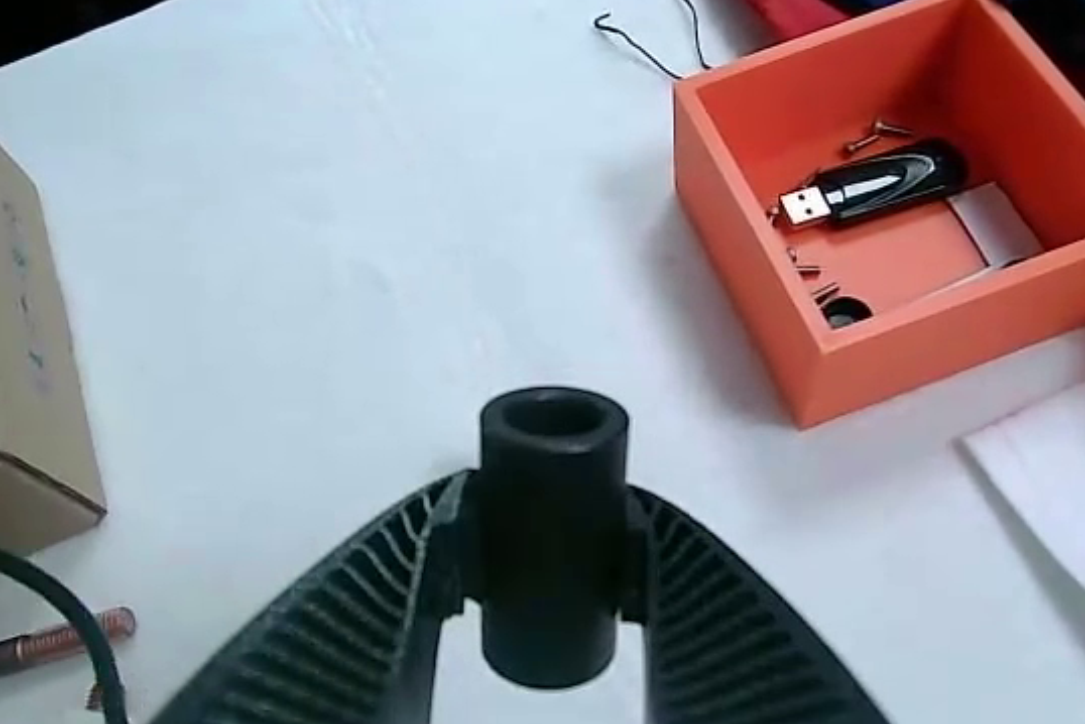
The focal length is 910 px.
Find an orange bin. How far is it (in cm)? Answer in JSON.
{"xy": [924, 341], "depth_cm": 24.4}
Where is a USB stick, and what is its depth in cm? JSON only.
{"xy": [866, 192], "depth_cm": 29.1}
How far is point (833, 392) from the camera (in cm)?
25.3
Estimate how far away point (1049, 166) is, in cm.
27.1
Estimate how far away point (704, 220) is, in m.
0.294
